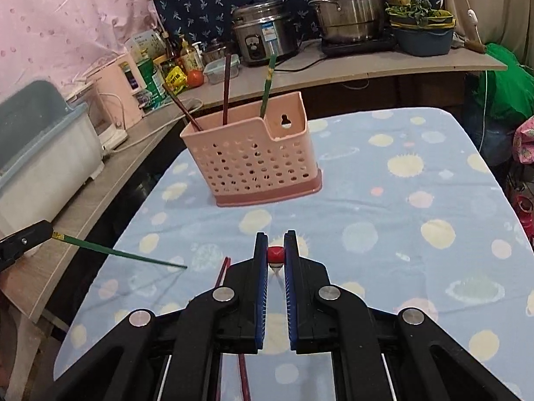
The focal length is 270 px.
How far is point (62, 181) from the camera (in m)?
0.465
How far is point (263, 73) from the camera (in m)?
0.949
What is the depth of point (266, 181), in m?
0.413
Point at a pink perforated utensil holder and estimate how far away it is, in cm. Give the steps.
Pixel: (251, 161)
Endpoints: (238, 106), (263, 203)
Size in pixels = sqrt((263 - 238)**2 + (203 - 106)**2) = 100 px
Real size ~ 15.8 cm
Depth = focal length * real size / size in pixels = 270 * 15.8 / 100 = 42.7 cm
